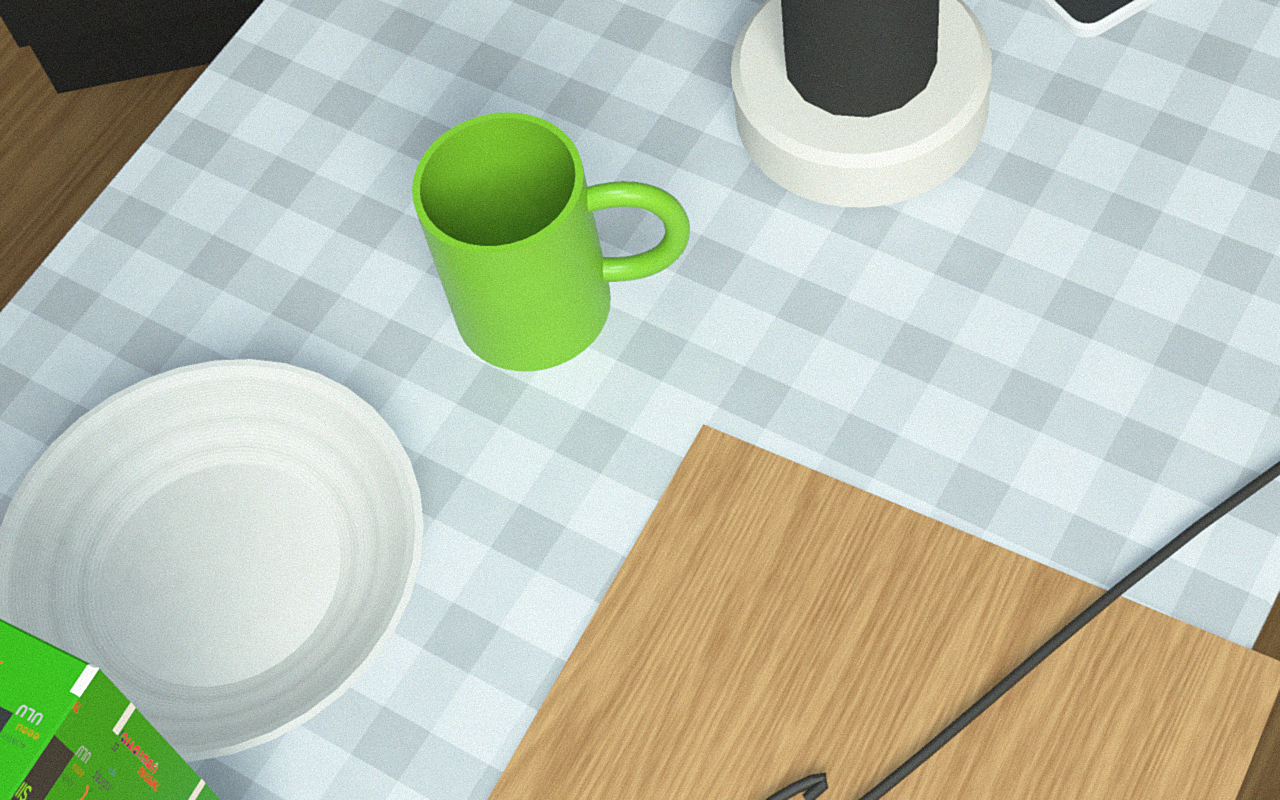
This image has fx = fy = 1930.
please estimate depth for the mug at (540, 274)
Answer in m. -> 0.72
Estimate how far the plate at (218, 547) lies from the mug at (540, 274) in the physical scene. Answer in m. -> 0.17
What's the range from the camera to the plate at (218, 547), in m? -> 0.75
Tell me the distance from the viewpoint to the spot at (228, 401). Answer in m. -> 0.77
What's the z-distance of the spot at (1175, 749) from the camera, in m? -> 0.67
